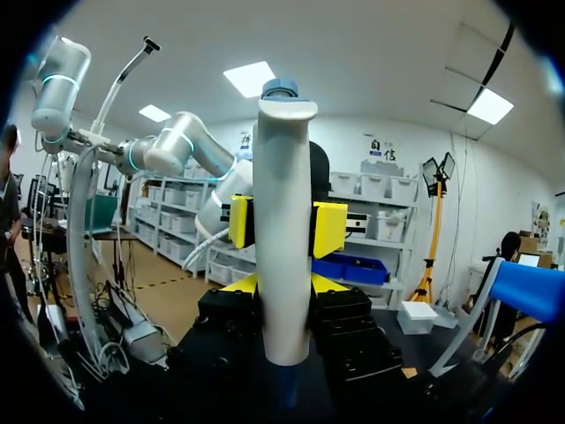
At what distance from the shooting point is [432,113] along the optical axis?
1.664 m

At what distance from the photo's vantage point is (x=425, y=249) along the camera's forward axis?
5.967 feet

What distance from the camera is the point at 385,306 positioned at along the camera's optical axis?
5.375 ft

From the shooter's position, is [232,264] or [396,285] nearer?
[396,285]

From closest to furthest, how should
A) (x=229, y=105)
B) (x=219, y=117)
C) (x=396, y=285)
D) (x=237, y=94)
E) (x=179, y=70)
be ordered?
1. (x=396, y=285)
2. (x=179, y=70)
3. (x=237, y=94)
4. (x=229, y=105)
5. (x=219, y=117)

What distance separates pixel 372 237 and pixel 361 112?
5.573ft

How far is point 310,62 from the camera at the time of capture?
152.3 centimetres

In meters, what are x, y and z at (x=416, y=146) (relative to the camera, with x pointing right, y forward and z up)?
(1.781, 2.009, 0.822)

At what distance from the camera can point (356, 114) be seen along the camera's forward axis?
2.317 metres

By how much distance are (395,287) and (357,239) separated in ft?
2.120

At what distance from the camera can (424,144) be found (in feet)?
6.457

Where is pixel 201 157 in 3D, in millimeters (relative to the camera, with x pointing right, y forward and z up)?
(-264, 527, 151)

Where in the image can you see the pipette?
[284, 169]

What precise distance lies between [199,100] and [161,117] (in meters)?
1.296

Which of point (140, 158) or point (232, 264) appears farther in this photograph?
point (232, 264)

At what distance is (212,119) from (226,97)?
886mm

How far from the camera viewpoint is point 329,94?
2.019 m

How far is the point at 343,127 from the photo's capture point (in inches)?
93.88
